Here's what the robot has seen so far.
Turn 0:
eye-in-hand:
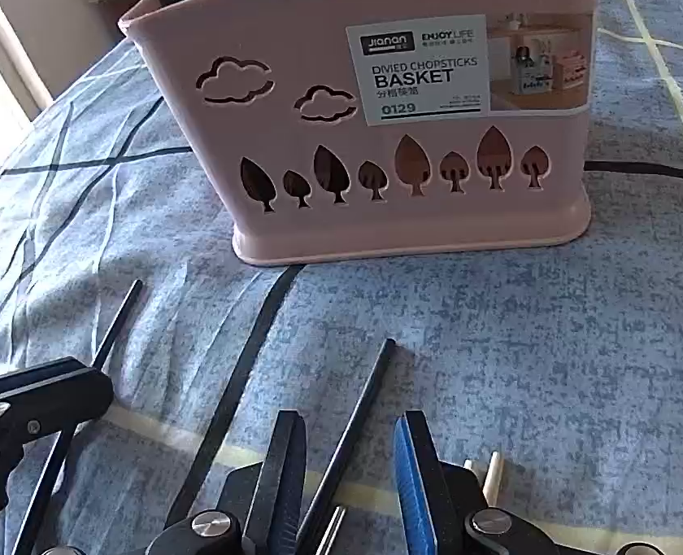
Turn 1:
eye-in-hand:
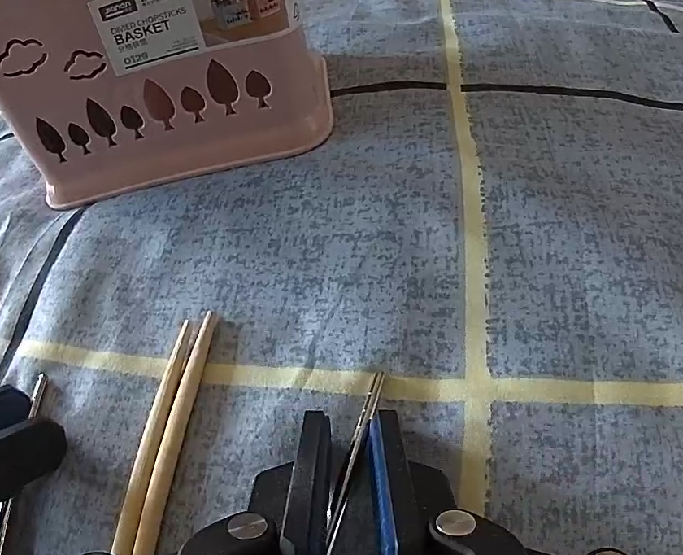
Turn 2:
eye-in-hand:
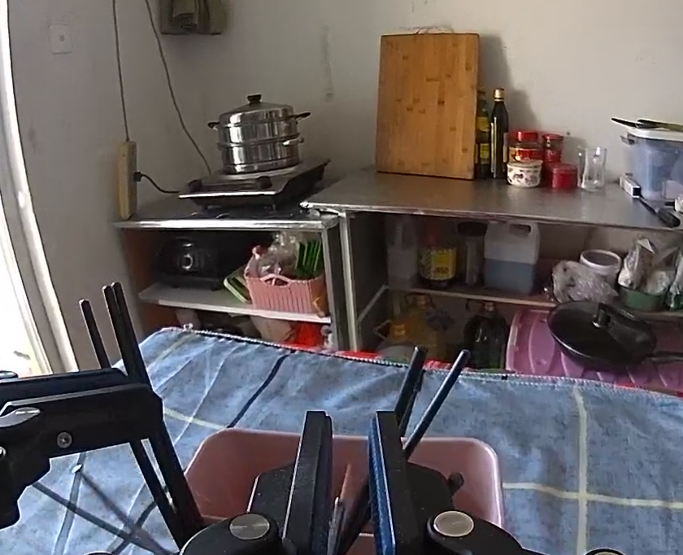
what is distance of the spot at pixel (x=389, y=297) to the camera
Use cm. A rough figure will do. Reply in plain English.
It's roughly 157 centimeters from the lens.

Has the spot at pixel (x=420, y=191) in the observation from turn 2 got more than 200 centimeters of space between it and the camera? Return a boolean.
false

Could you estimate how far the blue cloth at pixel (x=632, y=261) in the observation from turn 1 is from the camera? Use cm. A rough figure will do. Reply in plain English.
Around 14 centimeters.

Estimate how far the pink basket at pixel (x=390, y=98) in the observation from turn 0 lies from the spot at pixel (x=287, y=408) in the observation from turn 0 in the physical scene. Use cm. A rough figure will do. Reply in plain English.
About 10 centimeters apart.

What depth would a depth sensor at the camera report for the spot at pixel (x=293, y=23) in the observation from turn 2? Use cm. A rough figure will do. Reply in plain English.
Depth: 151 centimeters.

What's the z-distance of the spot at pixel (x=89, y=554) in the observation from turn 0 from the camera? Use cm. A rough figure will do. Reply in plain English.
Maybe 13 centimeters.

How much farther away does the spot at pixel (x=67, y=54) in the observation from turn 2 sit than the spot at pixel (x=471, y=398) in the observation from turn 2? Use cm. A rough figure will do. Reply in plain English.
By about 70 centimeters.

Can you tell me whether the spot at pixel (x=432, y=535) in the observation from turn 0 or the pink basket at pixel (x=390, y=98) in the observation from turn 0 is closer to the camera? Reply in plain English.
Going with the spot at pixel (x=432, y=535) in the observation from turn 0.

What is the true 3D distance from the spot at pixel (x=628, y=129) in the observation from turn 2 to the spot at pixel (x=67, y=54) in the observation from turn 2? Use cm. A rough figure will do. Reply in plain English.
The distance is about 153 centimeters.

